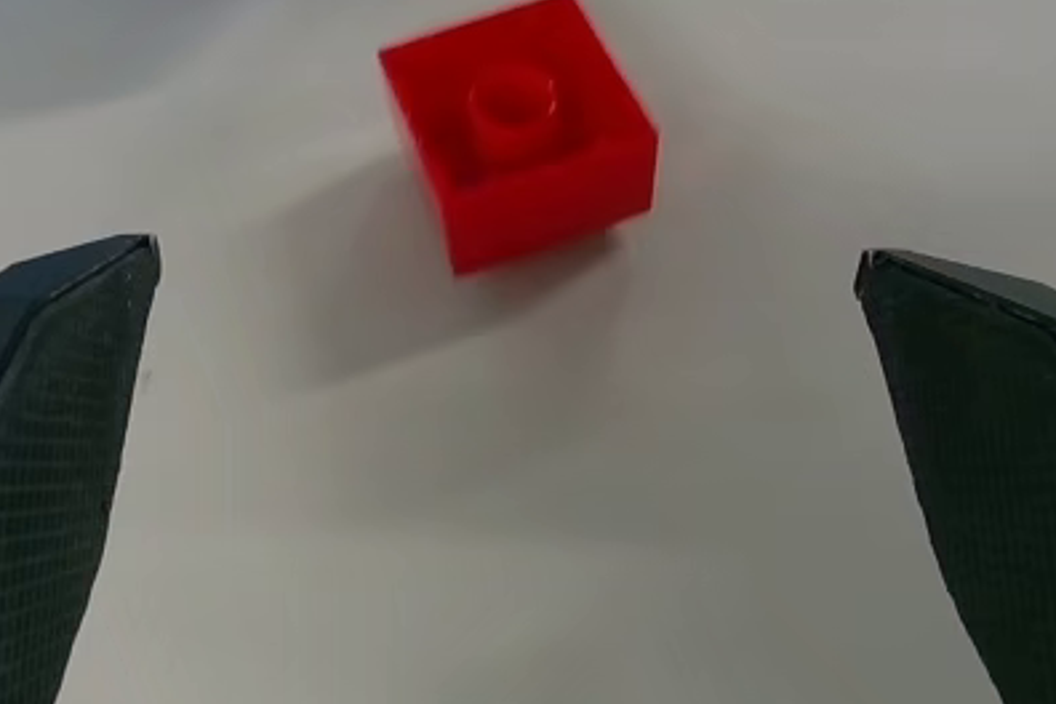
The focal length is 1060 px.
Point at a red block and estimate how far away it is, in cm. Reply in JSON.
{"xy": [532, 134], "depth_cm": 14.7}
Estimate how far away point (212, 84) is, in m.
0.20
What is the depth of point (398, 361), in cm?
15.6
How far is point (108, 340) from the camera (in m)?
0.09
